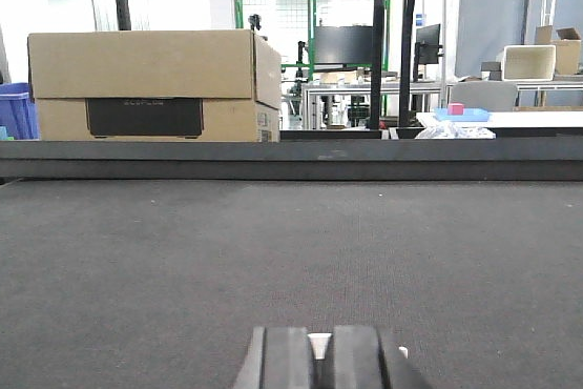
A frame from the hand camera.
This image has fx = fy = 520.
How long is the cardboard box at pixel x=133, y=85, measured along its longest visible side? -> 49 cm
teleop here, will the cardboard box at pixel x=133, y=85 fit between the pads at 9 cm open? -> no
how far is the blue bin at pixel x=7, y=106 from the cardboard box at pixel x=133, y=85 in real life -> 86 cm
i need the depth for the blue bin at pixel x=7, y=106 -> 163 cm
